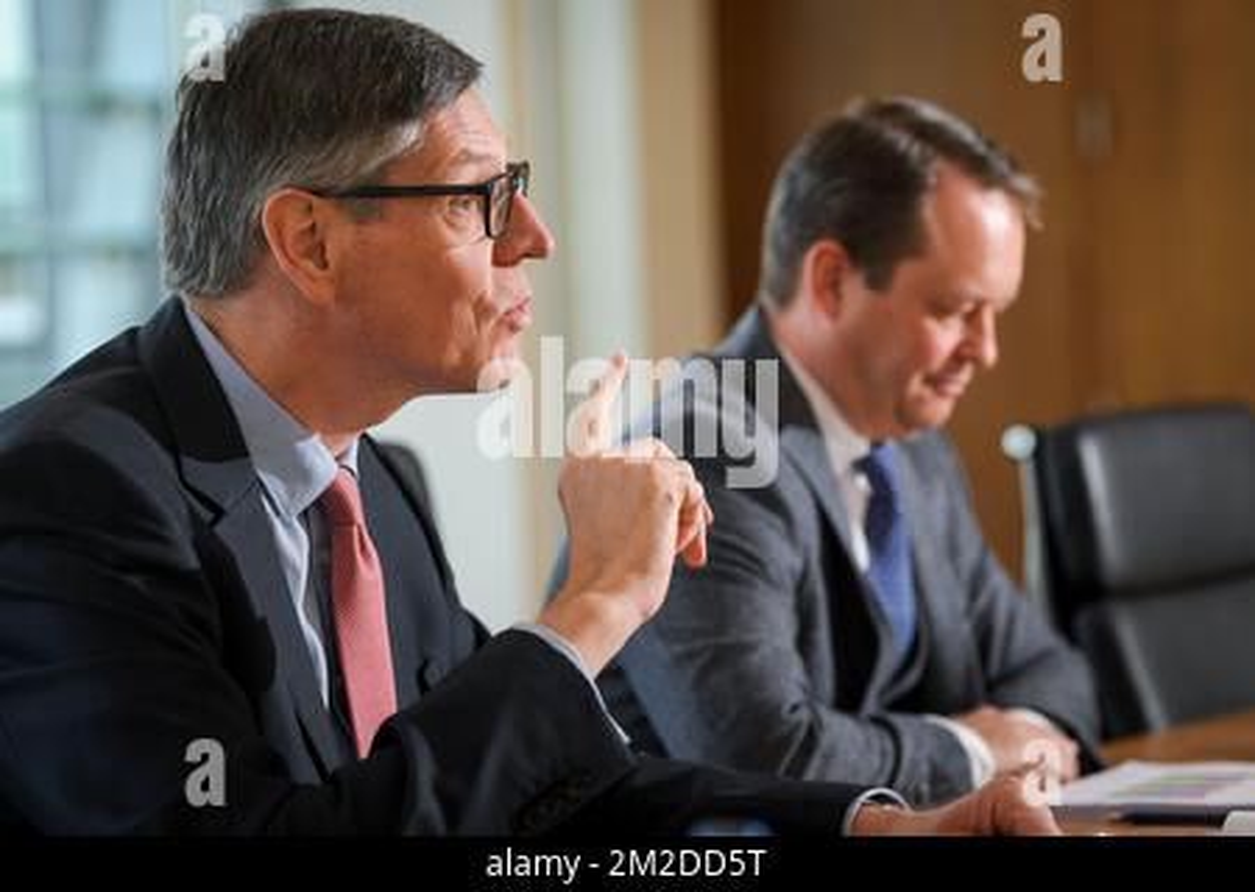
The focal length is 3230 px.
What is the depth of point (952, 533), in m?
3.119
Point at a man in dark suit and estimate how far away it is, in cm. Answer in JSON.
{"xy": [860, 491], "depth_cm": 294.1}
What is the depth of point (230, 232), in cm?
212.5
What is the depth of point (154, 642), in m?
1.982
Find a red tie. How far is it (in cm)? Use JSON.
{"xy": [358, 611], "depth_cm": 219.5}
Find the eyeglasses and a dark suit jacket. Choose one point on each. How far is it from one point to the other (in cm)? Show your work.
Eyeglasses: pixel (486, 190), depth ≈ 210.3 cm
Dark suit jacket: pixel (821, 620), depth ≈ 275.0 cm
Offset across the image ≈ 40.6 cm
Depth offset = 275.0 - 210.3 = 64.7 cm
Total distance = sqrt(offset across the image^2 + depth offset^2) = sqrt(40.6^2 + 64.7^2) = 76.4 cm
